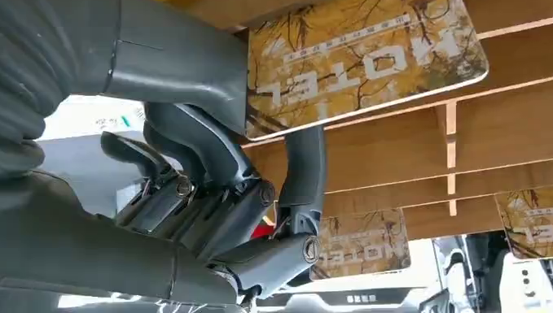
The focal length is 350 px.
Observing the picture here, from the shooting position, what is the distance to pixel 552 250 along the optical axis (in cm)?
15.9

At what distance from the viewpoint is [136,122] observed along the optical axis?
0.905 feet

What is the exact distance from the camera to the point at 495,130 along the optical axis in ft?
0.547

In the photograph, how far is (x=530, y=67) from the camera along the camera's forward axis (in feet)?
0.404

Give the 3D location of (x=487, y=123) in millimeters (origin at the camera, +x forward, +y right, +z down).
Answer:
(169, 103, -16)

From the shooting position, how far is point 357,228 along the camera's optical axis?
0.671ft

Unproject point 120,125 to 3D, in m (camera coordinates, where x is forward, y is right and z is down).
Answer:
(0.273, -0.118, -0.023)

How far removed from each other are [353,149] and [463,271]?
1913 millimetres

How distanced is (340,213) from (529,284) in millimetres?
1990

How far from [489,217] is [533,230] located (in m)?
0.037

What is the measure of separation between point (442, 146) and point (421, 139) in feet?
0.037

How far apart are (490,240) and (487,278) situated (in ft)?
0.660

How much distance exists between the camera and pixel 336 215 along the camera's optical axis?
0.212 meters

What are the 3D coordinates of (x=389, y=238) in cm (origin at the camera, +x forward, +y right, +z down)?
(19.4, 6.4, 4.6)

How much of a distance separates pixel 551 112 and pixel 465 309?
6.386 ft

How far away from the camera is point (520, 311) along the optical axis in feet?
5.420

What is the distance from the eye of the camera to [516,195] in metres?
0.180

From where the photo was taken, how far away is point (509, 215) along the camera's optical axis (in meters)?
0.176
